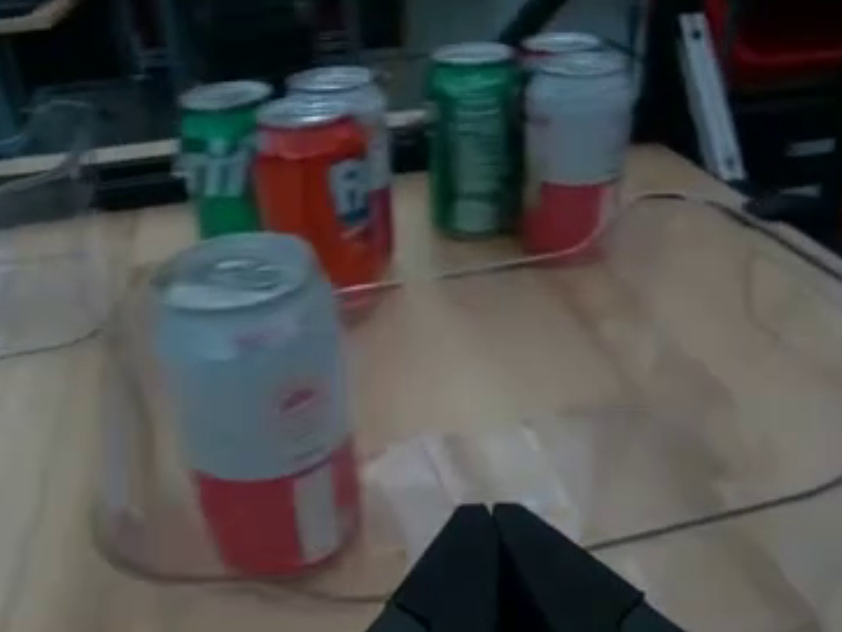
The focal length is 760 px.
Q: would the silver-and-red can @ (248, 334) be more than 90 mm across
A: no
